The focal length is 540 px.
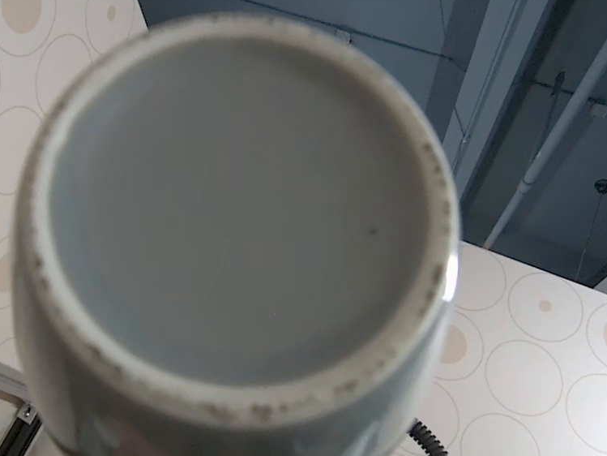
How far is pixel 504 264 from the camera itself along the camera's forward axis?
2.977 ft

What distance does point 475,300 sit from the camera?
2.901 ft

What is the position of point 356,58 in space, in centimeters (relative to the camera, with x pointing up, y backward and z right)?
(2.0, -7.4, 0.6)

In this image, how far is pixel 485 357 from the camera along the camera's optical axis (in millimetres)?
846

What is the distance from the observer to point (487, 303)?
0.880 metres

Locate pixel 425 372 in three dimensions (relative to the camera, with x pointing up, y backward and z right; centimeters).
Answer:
(-1.7, -6.9, 1.5)

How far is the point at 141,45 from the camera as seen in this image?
0.069m

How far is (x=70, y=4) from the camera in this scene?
2.132 ft

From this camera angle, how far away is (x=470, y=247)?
3.024 feet

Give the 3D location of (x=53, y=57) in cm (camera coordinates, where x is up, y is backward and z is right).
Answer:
(19.5, -64.8, -31.0)

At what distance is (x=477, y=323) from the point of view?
0.869m

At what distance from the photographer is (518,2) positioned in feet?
8.048
